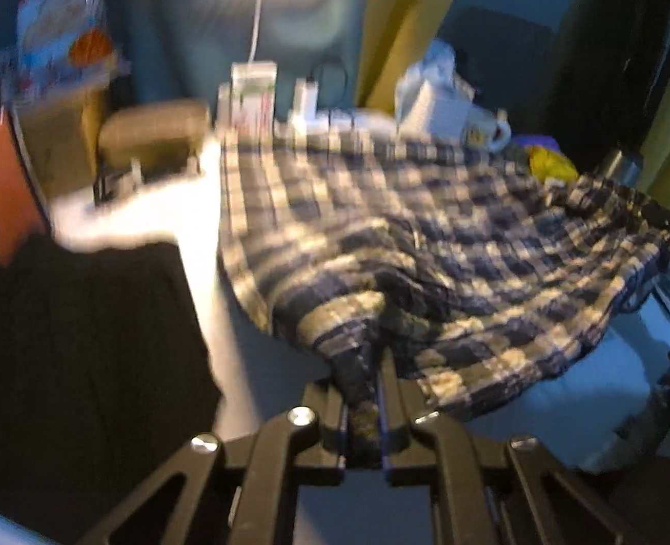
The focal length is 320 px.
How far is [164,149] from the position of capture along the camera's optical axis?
33.5cm

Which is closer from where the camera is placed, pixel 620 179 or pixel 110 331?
pixel 110 331

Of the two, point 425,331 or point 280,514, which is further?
point 425,331

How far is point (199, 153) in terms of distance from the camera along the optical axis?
0.38 metres

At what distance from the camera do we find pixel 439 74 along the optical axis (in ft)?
1.29

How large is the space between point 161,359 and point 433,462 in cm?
19.0

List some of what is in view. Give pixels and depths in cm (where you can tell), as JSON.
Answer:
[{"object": "white table", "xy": [254, 374], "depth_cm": 21.2}, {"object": "black garment", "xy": [71, 357]}]

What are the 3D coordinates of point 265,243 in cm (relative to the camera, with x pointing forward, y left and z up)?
(14.1, 3.2, 1.3)

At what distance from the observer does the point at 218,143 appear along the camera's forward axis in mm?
423

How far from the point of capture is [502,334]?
0.444ft

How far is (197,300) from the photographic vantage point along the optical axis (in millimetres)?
245

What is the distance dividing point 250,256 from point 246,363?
0.11 metres

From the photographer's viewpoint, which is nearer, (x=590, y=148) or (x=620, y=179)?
(x=620, y=179)

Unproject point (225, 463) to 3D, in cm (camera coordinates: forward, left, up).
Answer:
(6.4, 2.8, -4.7)

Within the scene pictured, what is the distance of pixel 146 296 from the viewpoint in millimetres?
209

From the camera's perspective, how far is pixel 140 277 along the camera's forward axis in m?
0.21

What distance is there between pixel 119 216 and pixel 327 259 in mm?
293

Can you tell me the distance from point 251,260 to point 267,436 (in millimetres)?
84
